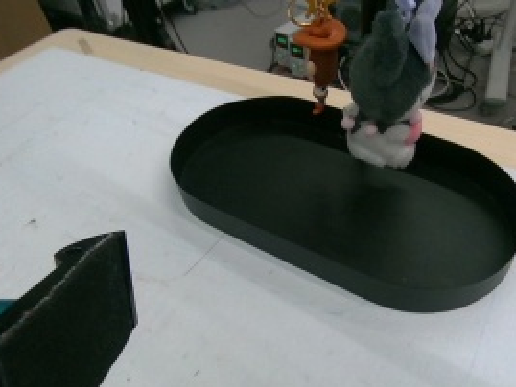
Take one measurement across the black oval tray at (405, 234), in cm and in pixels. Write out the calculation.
Real span: about 29.9 cm
Edge pixels: (184, 131), (510, 261)
Span in the image = sqrt((510 - 184)^2 + (261 - 131)^2) = 351 px
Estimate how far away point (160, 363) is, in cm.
27.1
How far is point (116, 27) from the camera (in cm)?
196.2
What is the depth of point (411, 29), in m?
0.25
